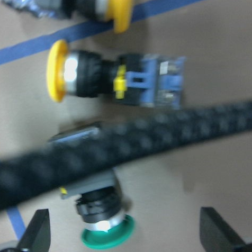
**You're trying to reach the yellow button @ (60, 72). Move left or right?**
left

**Relative to my fingertips, how far to the side is the green button @ (105, 231) in cm?**
left: 1.1 cm

**What distance separates the yellow button @ (60, 72) from the camera in cm?**
14.6 cm

